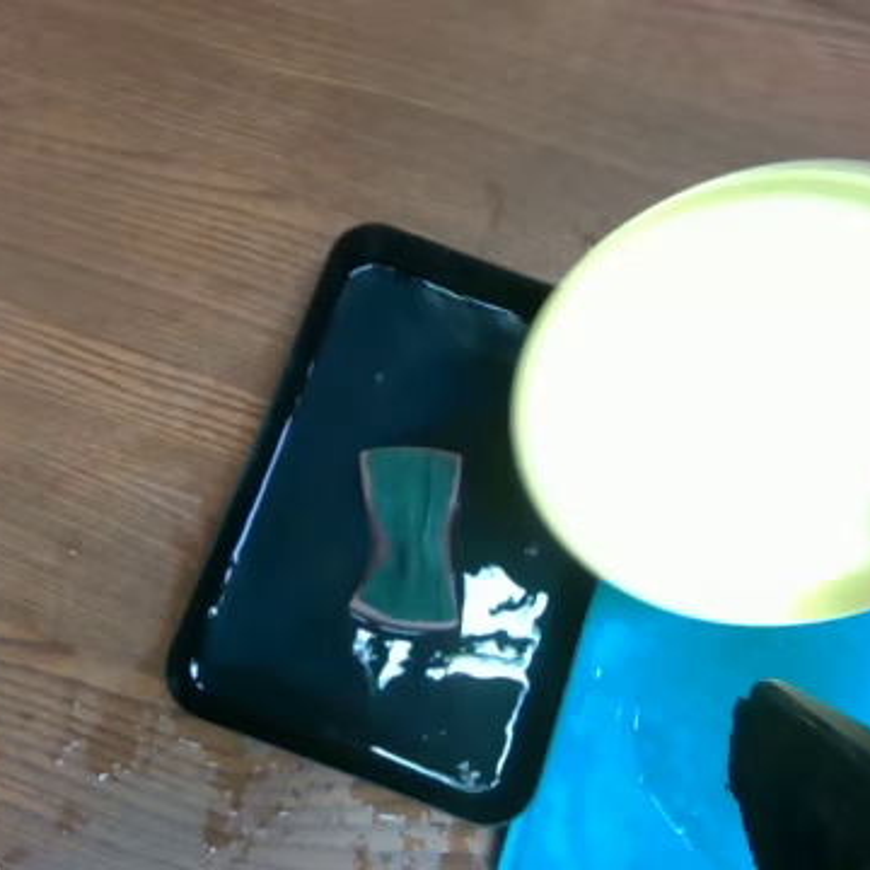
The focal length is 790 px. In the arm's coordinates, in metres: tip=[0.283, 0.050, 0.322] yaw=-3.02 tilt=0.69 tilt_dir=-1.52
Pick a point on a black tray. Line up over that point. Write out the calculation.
Black tray: pixel (419, 711)
Going straight down, the gripper lands at: (317, 641)
Error right in the image ≈ 0.053 m
Error up in the image ≈ -0.035 m
Image right, in the arm's axes = (cos(yaw), sin(yaw)) = (cos(-3.02), sin(-3.02)) = (-0.993, -0.121)
Image up, in the arm's axes = (-sin(yaw), cos(yaw)) = (0.121, -0.993)
Move = error right × image right + error up × image up = 0.053 × (-0.993, -0.121) + (-0.035) × (0.121, -0.993) = (-0.057, 0.028) m
Goal = tip + move = (0.283, 0.050) + (-0.057, 0.028) = (0.226, 0.078) m
Length of the move = √((-0.057)² + 0.028²) = 0.064 m
Lined up before moving (within 0.02 m)? 0.064 ≥ 0.02, so no
